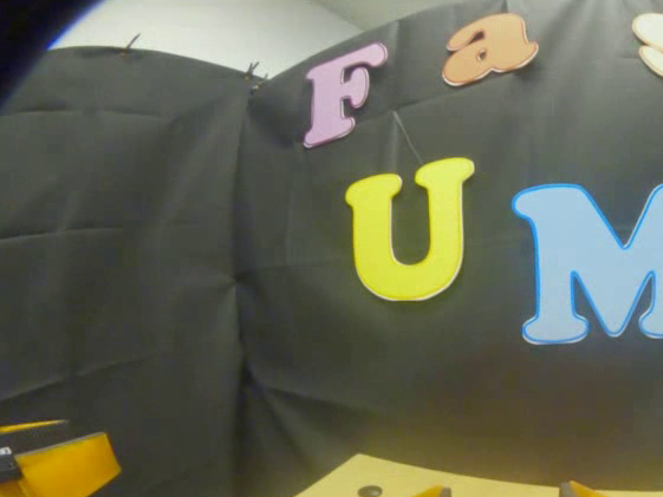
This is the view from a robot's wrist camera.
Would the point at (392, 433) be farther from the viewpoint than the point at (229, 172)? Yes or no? no
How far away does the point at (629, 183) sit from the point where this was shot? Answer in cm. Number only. 48.9
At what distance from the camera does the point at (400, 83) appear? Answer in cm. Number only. 84.6
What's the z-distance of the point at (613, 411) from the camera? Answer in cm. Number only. 45.0
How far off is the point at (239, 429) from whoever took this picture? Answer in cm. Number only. 115.3
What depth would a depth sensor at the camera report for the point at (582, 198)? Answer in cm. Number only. 53.7
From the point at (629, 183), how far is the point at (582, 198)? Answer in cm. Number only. 9.2
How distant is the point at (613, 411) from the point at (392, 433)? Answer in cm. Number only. 48.7
